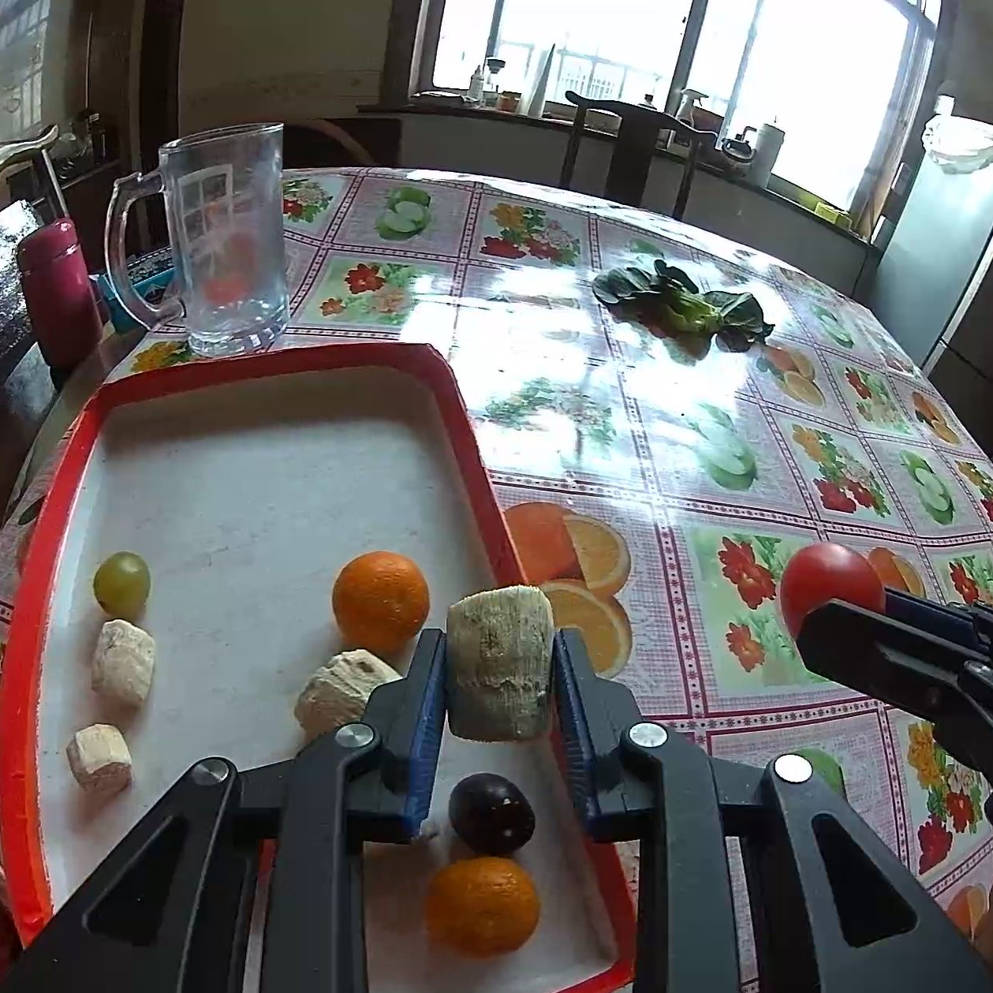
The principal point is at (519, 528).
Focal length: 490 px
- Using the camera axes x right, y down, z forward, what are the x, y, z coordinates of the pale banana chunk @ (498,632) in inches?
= (0.0, 1.0, 4.2)
